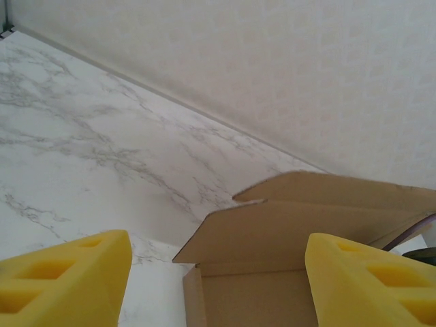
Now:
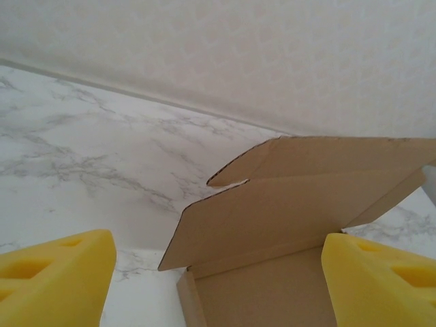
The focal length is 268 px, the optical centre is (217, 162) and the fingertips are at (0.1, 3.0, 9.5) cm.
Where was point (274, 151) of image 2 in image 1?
[293, 181]
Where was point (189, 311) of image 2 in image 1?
[191, 303]
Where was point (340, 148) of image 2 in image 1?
[354, 187]
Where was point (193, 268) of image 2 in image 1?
[201, 266]
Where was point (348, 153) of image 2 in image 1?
[359, 192]
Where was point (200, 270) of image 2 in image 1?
[208, 269]
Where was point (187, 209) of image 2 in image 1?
[210, 215]
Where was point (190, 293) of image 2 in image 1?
[195, 287]
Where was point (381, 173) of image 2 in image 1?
[384, 213]
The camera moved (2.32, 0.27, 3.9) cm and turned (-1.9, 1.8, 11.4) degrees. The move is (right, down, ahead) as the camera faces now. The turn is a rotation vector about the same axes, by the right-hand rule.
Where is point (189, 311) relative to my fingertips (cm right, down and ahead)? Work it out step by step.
In image 1: (191, 303)
Lens distortion: small, but the point shifts too little to triangulate reliably
Depth by eye ≈ 29.6 cm
Right of the camera ≈ -3.1 cm
Down from the camera ≈ 16.7 cm
Offset = (right, down, depth) - fingertips = (-3.1, 16.7, 29.6) - (0.1, 3.0, 9.5) = (-3.2, 13.7, 20.1) cm
Between the fingers? no
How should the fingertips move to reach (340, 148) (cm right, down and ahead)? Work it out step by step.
In image 1: (354, 187)
Lens distortion: small
Without the rotation = (354, 187) rotated by (1.9, -1.8, -11.4) degrees = (345, 152)
Parallax in x = 345 - 340 = 5 px, too small to triangulate
Depth by eye ≈ 20.6 cm
Right of the camera = (x - centre x) × depth / focal length = (340 - 217) × 20.6 / 268 = 9.5 cm
Down from the camera = (y - centre y) × depth / focal length = (148 - 162) × 20.6 / 268 = -1.1 cm
Offset = (right, down, depth) - fingertips = (9.5, -1.1, 20.6) - (0.1, 3.0, 9.5) = (9.4, -4.1, 11.1) cm
Between the fingers? no
